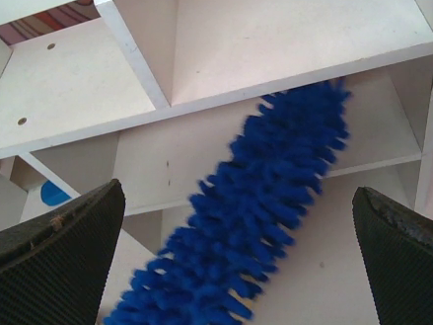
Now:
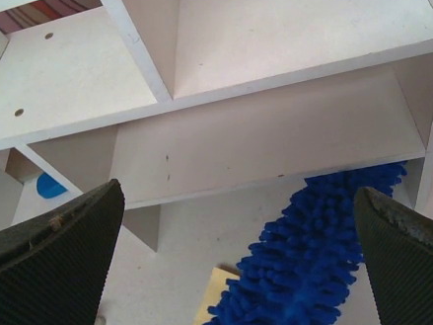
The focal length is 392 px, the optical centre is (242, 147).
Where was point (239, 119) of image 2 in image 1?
[238, 124]
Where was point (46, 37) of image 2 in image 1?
[49, 47]
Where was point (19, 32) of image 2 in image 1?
[22, 43]
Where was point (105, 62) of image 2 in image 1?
[105, 71]
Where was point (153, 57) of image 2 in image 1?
[150, 66]
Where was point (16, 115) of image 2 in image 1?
[19, 123]
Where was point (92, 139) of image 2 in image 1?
[94, 147]
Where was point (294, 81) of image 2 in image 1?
[288, 87]
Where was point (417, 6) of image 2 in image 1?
[408, 12]
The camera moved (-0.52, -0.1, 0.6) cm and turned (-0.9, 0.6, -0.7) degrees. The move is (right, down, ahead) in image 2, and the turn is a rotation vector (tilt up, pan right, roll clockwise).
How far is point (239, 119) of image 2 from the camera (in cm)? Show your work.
In image 1: (238, 124)
Lens distortion: small
Without the rotation = (238, 124) rotated by (0.9, -0.6, 0.7) degrees = (234, 118)
Shift in x = 234 − 239 = -5 px, too small to triangulate
Depth ≈ 41.4 cm
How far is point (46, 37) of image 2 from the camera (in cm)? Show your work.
In image 1: (49, 47)
Lens distortion: small
Without the rotation = (49, 47) rotated by (0.9, -0.6, 0.7) degrees = (44, 37)
Shift in x = 44 − 46 = -2 px, too small to triangulate
Depth ≈ 36.8 cm
